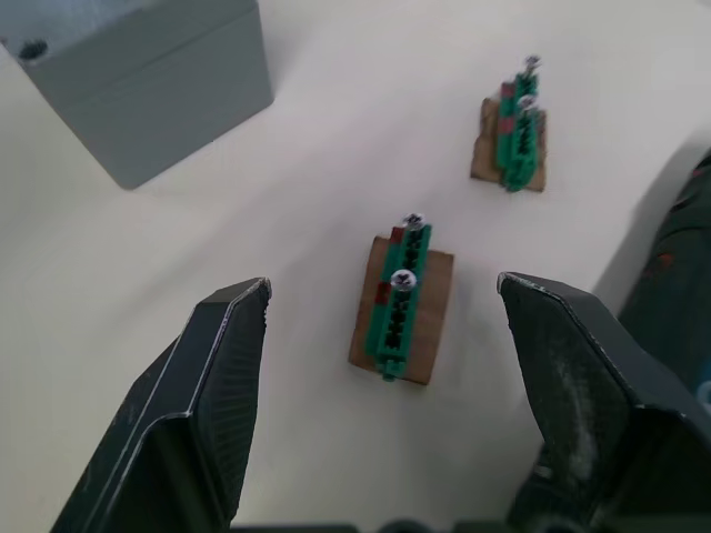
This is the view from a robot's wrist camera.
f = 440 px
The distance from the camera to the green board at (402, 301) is 12cm.
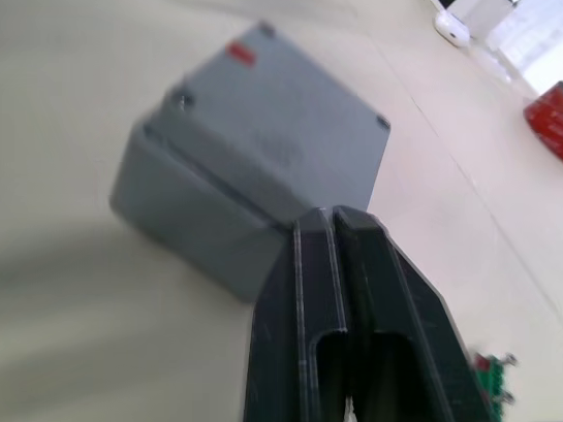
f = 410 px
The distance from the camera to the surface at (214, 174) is 12cm.
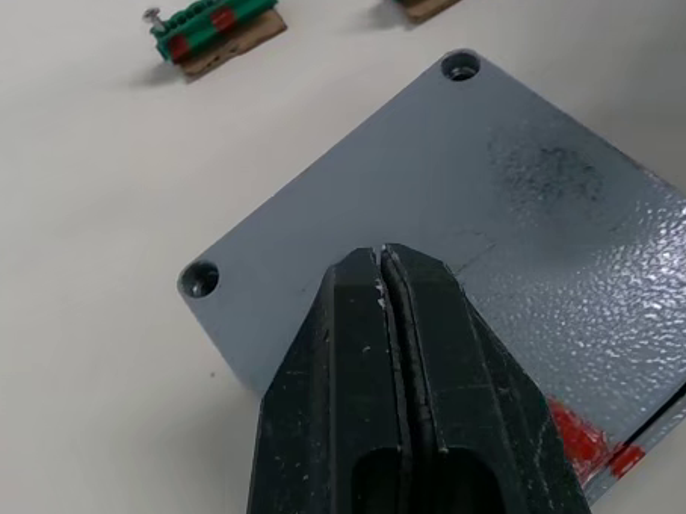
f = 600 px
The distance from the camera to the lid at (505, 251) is 10cm.
